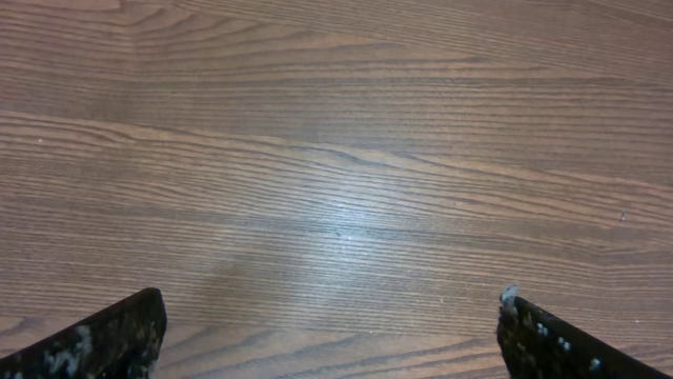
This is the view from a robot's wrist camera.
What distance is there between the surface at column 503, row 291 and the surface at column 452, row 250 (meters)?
around 0.059m

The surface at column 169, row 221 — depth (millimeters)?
around 284mm

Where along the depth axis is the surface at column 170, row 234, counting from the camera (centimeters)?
around 28.1cm

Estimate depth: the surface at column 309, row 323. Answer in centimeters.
around 28.1cm

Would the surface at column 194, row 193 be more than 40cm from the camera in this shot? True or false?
false

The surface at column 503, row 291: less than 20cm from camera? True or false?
false

